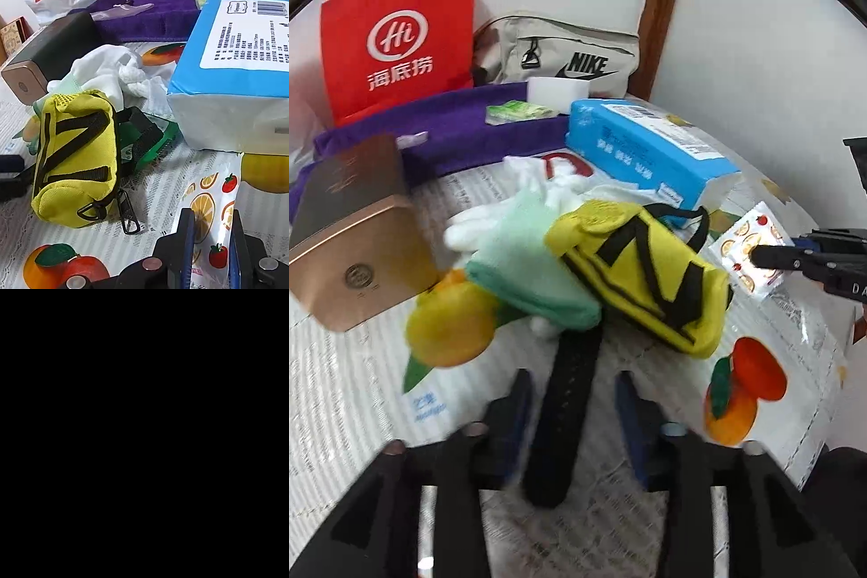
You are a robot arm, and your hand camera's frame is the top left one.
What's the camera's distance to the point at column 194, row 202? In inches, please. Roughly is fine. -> 5 in
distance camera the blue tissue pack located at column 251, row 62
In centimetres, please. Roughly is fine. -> 13 cm
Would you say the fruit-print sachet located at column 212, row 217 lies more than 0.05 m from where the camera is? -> Yes
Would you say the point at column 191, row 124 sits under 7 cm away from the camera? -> No
